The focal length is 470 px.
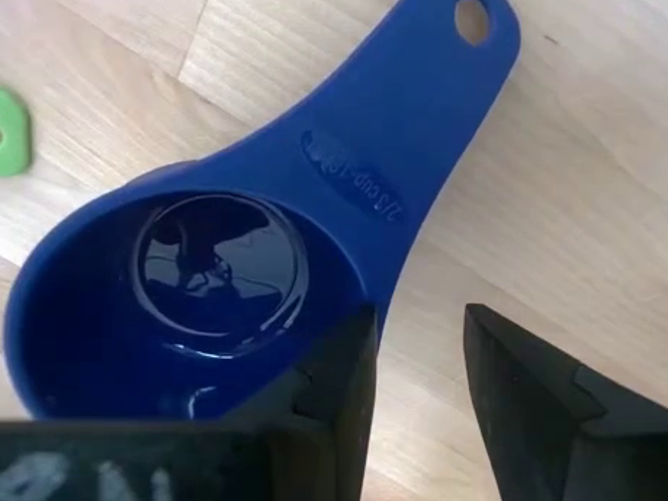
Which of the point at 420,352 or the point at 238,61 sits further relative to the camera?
the point at 420,352

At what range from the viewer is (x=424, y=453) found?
174mm

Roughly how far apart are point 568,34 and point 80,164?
14.6 cm

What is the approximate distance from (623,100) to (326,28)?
0.251ft

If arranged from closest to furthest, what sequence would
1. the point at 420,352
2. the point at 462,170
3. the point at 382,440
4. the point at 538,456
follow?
the point at 538,456, the point at 462,170, the point at 420,352, the point at 382,440

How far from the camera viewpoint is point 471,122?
110 millimetres

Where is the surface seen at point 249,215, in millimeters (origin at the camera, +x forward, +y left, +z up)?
(133, 23, 10)

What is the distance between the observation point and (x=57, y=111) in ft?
0.492

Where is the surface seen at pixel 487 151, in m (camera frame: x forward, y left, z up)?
(0.123, -0.041, 0.026)

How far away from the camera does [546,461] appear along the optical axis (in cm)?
6.4

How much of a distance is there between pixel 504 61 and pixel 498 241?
0.162ft

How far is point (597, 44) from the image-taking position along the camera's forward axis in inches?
4.18

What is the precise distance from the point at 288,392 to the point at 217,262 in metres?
0.078

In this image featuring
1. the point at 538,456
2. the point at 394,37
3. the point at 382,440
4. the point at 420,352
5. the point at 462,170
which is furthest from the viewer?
the point at 382,440

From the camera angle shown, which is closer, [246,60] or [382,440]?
[246,60]

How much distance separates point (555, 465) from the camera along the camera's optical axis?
6.2 cm

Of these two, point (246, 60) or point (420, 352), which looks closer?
point (246, 60)

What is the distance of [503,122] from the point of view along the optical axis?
11.9 centimetres

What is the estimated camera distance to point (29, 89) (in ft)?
0.490

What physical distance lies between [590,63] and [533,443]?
0.090 m

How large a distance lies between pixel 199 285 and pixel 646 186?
0.124m

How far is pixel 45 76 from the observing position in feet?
0.479

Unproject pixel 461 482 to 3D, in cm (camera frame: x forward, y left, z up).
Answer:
(17.6, -4.9, -8.9)
